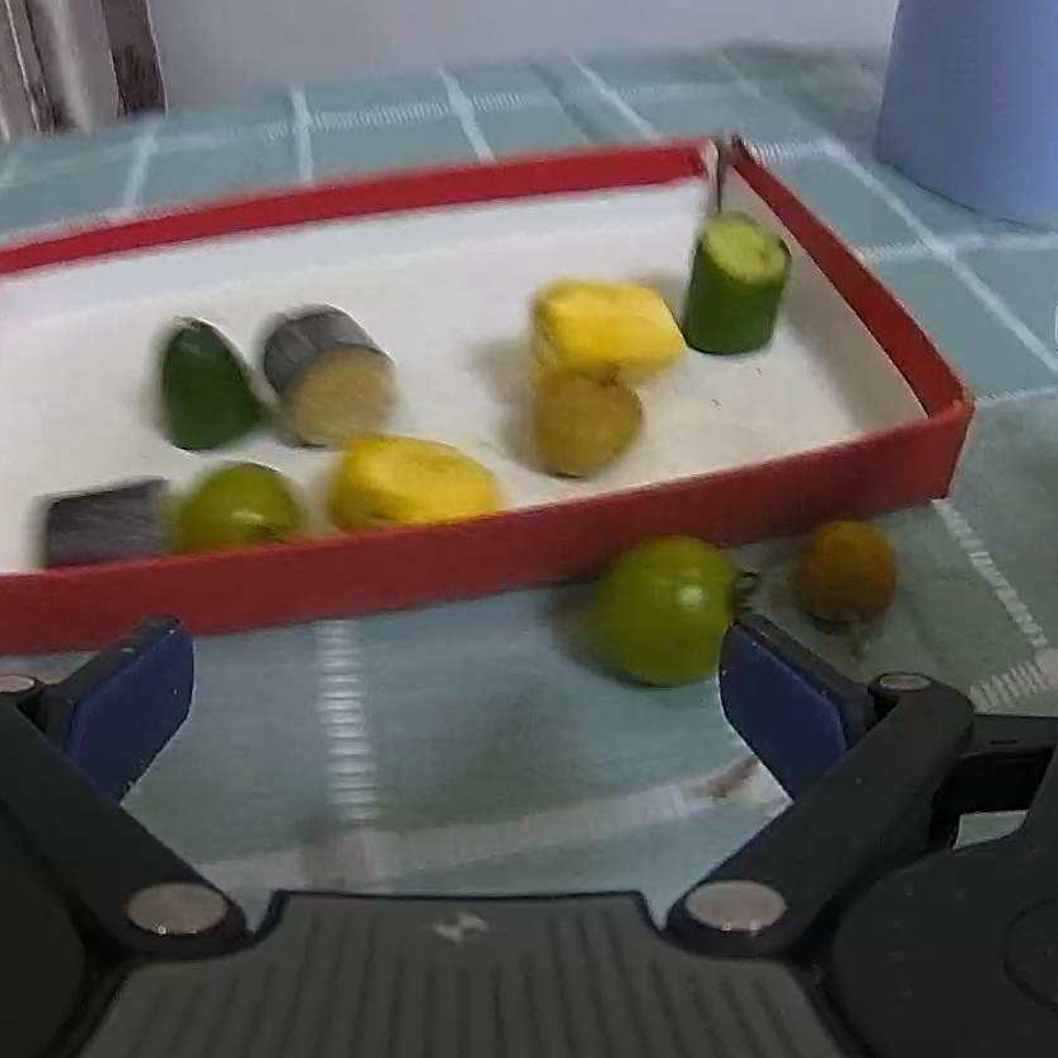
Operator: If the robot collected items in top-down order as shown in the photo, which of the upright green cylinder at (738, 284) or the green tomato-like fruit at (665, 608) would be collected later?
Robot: The green tomato-like fruit
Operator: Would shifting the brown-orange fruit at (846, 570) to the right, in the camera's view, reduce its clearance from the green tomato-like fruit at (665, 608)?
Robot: No
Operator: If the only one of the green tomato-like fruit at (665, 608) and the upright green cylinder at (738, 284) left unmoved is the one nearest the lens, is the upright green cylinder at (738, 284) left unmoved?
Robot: No
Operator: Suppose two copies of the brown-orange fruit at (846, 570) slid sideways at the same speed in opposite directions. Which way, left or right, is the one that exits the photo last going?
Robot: Left
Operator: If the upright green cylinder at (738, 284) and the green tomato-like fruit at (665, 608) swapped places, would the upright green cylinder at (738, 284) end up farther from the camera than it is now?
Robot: No
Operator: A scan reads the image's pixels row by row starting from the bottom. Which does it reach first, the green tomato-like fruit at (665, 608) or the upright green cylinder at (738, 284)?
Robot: The green tomato-like fruit
